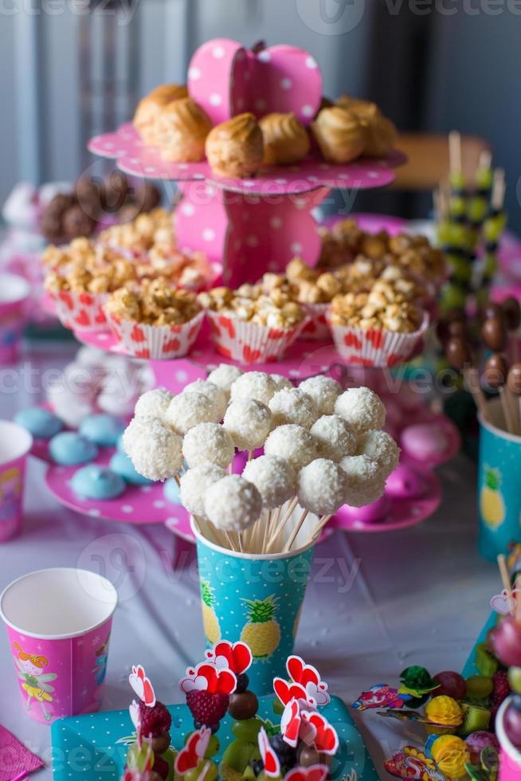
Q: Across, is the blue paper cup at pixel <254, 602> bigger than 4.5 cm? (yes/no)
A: Yes.
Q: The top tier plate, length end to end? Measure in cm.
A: 20.7 cm.
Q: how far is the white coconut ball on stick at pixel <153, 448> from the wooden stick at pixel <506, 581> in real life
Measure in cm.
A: 20.1 cm.
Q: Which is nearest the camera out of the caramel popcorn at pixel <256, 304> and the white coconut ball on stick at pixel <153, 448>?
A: The white coconut ball on stick.
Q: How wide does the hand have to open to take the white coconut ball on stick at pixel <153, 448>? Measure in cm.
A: 2.8 cm.
